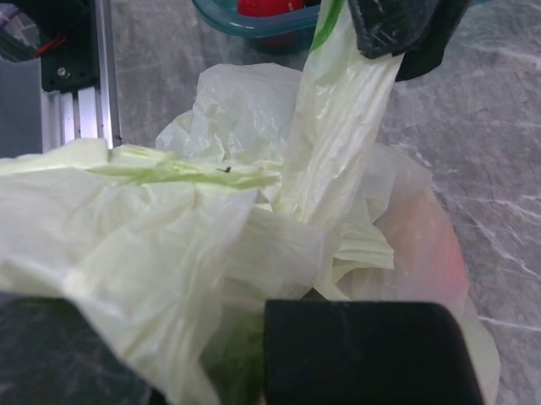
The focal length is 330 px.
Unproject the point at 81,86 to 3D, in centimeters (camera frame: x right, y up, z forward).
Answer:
(-23.2, 13.6, 39.1)

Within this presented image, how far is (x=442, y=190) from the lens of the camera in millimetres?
312

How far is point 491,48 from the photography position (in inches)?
12.87

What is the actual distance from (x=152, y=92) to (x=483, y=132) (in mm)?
352

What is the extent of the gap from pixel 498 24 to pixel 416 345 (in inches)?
16.23

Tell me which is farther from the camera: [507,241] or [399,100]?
[399,100]

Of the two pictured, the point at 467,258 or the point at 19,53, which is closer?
the point at 467,258

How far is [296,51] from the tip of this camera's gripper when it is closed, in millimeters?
278

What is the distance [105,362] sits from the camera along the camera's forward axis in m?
0.030

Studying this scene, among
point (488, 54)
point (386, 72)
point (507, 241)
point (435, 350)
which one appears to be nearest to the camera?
point (435, 350)

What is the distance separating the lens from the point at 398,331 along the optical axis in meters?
0.032

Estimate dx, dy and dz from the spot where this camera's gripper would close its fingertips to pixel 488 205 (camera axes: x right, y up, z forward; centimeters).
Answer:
(20.0, 1.4, 15.4)

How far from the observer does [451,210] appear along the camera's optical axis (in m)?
0.308

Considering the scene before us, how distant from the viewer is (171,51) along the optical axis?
38.4 cm

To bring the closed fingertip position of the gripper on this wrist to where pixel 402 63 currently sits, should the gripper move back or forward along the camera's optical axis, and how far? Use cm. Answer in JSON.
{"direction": "back", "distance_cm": 5.5}

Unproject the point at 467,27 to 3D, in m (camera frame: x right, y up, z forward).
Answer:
(0.194, 0.177, 0.334)

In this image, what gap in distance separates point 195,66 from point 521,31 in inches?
13.33

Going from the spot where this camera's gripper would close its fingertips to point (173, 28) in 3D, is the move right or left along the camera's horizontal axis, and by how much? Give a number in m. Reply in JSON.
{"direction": "left", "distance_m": 0.117}

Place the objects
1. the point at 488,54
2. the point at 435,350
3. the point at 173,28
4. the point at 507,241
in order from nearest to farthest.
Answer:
the point at 435,350 < the point at 507,241 < the point at 488,54 < the point at 173,28

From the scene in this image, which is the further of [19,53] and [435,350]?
[19,53]

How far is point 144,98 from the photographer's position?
1.245ft

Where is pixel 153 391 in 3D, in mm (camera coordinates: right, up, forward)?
(-11, -17, 30)

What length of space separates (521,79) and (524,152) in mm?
73

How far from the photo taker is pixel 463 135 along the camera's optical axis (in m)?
0.317

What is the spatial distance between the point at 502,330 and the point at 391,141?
0.195 m

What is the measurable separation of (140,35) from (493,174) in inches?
16.31

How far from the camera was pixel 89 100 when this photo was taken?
0.389 metres
